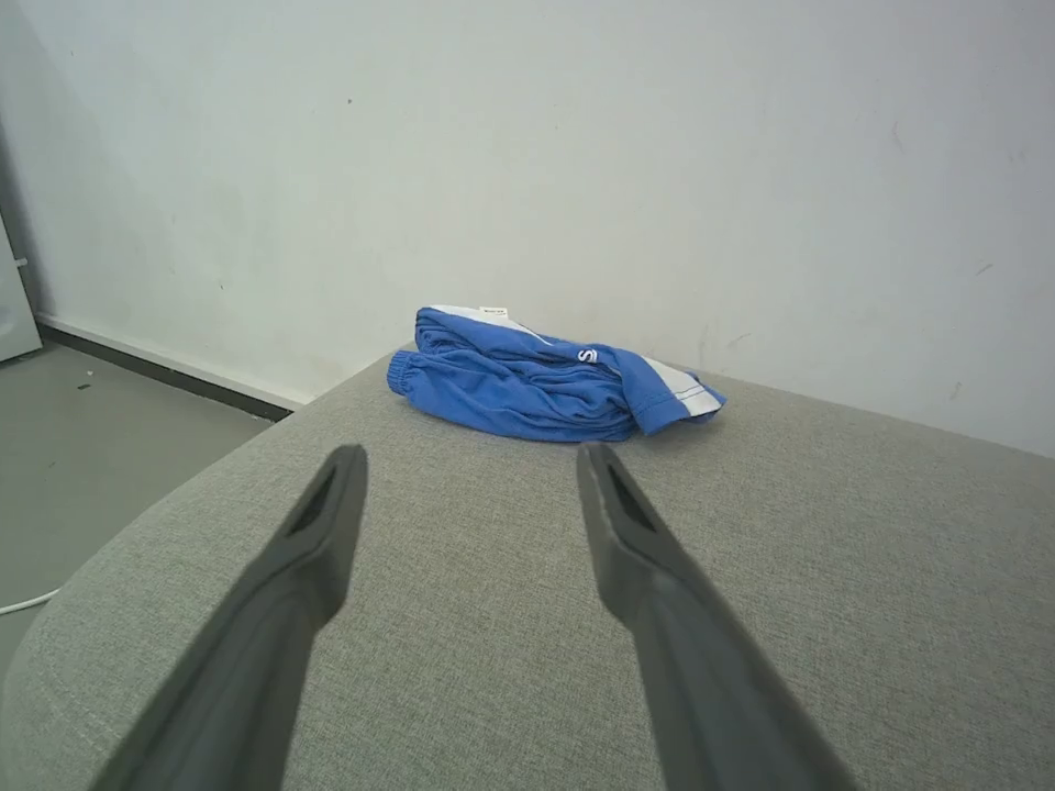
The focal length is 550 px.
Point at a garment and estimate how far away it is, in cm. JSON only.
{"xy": [517, 382], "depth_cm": 38.8}
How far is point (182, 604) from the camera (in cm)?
26.9
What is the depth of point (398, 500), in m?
0.328
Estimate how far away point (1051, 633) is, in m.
0.244
